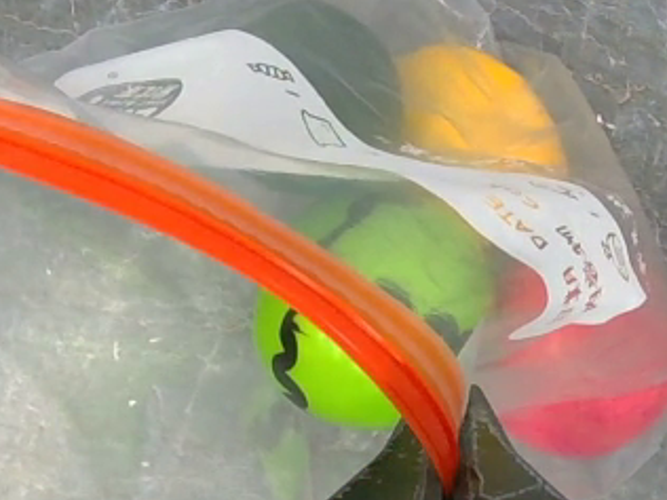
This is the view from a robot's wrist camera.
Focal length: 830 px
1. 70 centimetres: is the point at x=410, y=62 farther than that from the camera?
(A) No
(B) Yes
(A) No
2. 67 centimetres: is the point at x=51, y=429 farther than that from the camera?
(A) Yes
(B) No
(B) No
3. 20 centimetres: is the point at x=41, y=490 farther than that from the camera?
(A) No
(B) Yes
(B) Yes
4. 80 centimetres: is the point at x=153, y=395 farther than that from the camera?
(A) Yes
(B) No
(B) No
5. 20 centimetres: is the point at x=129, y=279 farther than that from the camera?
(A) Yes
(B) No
(A) Yes
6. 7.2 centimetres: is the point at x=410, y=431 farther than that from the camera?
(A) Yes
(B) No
(A) Yes
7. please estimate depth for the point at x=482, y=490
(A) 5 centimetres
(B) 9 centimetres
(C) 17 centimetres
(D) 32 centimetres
(B) 9 centimetres
